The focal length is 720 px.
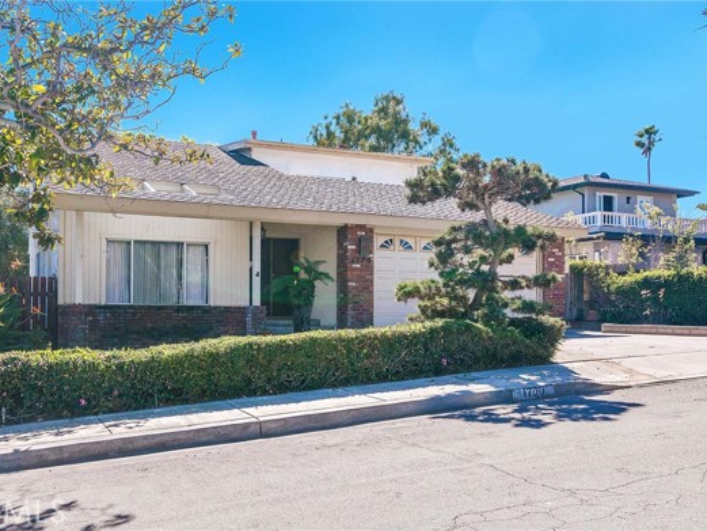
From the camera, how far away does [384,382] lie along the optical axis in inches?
437

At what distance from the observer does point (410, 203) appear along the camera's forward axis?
13.6 meters

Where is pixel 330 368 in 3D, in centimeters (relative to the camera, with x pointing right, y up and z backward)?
(-34, -152, -1068)

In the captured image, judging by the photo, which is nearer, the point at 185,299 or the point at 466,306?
the point at 466,306

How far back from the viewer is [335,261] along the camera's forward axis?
1760cm

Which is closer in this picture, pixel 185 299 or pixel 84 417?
pixel 84 417

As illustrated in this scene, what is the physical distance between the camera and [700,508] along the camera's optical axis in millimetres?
5308

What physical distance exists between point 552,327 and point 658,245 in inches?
764

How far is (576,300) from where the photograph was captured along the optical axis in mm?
21697

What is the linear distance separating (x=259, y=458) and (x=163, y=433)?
130 centimetres

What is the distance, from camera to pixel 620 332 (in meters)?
19.3

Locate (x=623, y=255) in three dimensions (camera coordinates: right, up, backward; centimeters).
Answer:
(1008, 36, -2744)

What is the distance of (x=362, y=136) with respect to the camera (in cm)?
4501

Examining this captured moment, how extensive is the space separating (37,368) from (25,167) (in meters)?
3.15

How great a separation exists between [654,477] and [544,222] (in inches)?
599

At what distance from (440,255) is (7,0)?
7.92 metres

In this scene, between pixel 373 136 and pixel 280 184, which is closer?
pixel 280 184

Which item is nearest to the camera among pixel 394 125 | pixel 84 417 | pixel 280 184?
pixel 84 417

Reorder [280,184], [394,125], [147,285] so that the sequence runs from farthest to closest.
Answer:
[394,125]
[280,184]
[147,285]

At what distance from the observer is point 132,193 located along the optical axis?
1408 centimetres

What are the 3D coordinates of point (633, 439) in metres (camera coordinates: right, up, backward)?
(2.89, -1.80, -7.61)

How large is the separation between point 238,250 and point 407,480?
1105 centimetres

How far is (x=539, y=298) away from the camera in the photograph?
2029 centimetres
